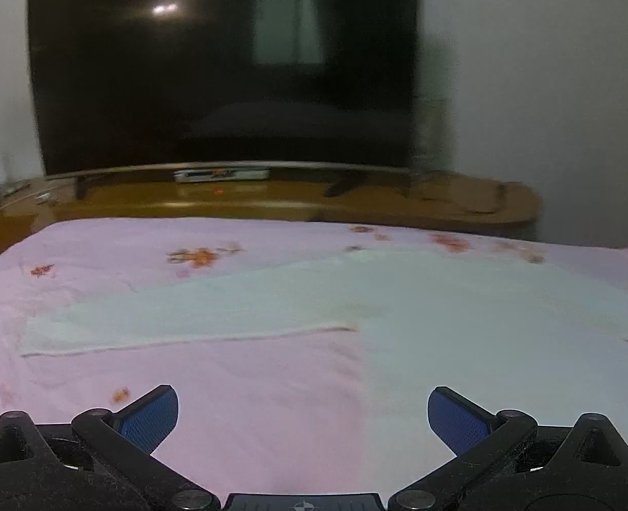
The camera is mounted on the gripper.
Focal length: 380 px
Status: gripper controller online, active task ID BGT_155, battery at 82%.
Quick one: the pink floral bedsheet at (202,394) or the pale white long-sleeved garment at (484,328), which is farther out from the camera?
the pale white long-sleeved garment
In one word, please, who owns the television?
Unknown
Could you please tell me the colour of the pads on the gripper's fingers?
The pads on the gripper's fingers are dark blue.
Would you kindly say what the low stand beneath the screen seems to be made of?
The low stand seems to be made of wood.
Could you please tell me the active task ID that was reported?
The active task ID reported is BGT_155.
